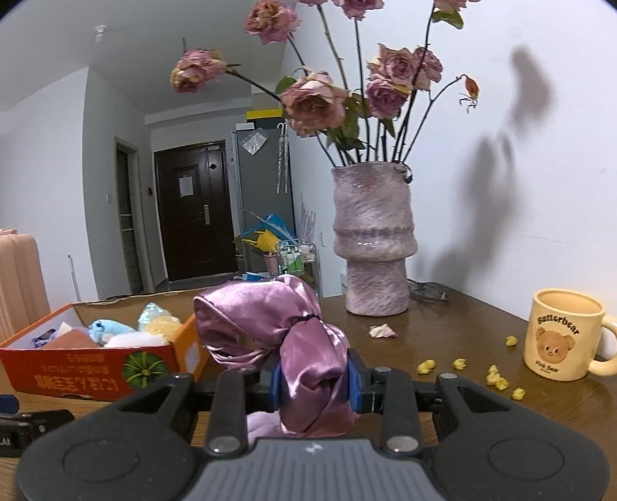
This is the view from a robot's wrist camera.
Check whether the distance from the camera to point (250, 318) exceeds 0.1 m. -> yep
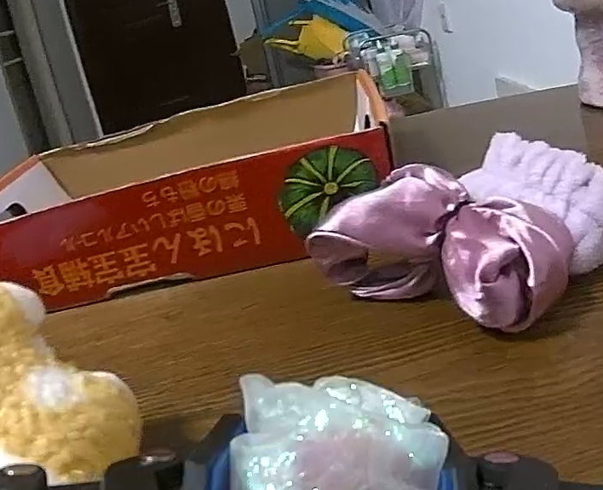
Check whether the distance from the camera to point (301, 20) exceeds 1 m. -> yep
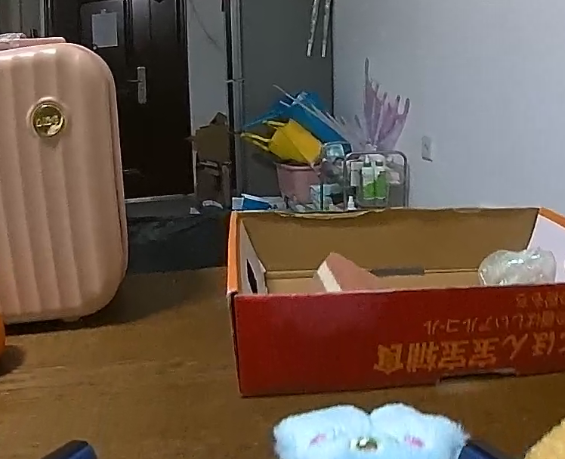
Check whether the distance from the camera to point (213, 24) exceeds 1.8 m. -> yep
